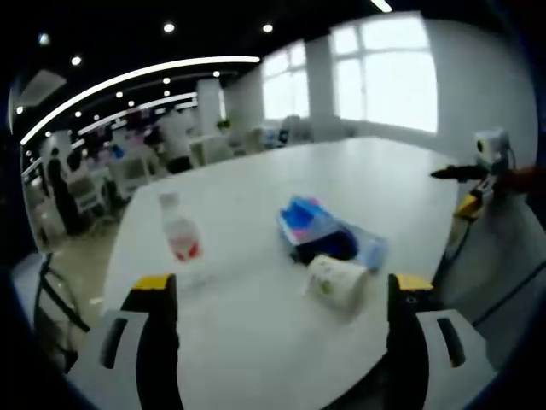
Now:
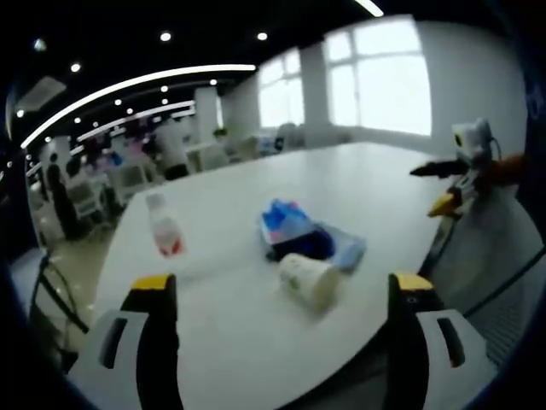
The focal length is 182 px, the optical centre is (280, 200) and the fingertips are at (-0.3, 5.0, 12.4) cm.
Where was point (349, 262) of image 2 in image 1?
[375, 263]
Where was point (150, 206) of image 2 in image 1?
[163, 205]
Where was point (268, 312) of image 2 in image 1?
[297, 316]
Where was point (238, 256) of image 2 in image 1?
[258, 256]
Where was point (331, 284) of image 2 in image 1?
[361, 288]
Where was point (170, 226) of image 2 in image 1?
[186, 227]
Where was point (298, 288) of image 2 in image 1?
[330, 292]
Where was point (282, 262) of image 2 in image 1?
[311, 265]
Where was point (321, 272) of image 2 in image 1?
[355, 275]
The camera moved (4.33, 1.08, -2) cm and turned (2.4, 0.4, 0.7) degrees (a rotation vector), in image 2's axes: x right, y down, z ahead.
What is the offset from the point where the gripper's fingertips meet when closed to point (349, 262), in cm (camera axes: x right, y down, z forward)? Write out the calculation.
In image 1: (375, 263)
Lens distortion: too large to triangulate
Estimated depth ≈ 29.6 cm
Right of the camera ≈ 12.3 cm
Down from the camera ≈ 11.1 cm
Offset = (right, down, depth) − fingertips = (12.3, 11.1, 29.6) − (-0.3, 5.0, 12.4) = (12.6, 6.1, 17.2) cm
If I closed now, would that point be between the fingertips? no
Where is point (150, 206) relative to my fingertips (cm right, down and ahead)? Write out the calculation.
In image 1: (163, 205)
Lens distortion: too large to triangulate
Estimated depth ≈ 24.7 cm
Right of the camera ≈ -21.7 cm
Down from the camera ≈ 0.9 cm
Offset = (right, down, depth) − fingertips = (-21.7, 0.9, 24.7) − (-0.3, 5.0, 12.4) = (-21.4, -4.1, 12.3) cm
If I closed now, would that point be between the fingertips? no
